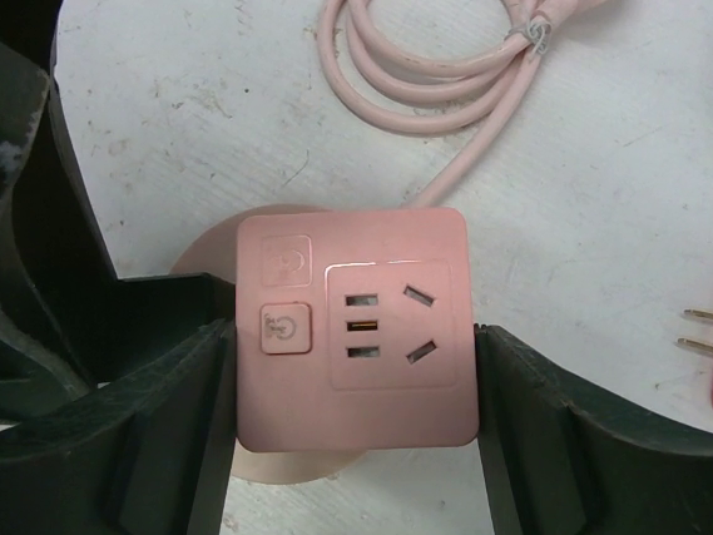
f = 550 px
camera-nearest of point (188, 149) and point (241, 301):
point (241, 301)
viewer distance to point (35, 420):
8.3 cm
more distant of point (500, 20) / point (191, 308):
point (500, 20)
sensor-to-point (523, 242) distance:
22.2 cm
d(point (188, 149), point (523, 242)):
15.1 cm
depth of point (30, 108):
7.6 cm
